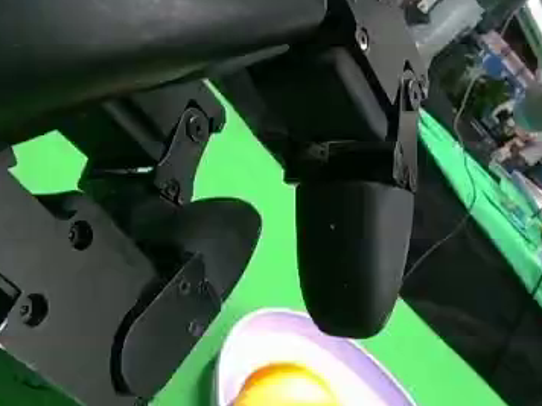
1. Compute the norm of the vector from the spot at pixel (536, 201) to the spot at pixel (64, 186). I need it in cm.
Around 135.8 centimeters.
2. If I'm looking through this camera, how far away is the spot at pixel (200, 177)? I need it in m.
Around 0.491 meters.
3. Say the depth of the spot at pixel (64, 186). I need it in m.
0.353 meters from the camera.
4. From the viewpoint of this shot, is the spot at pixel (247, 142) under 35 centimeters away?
No.
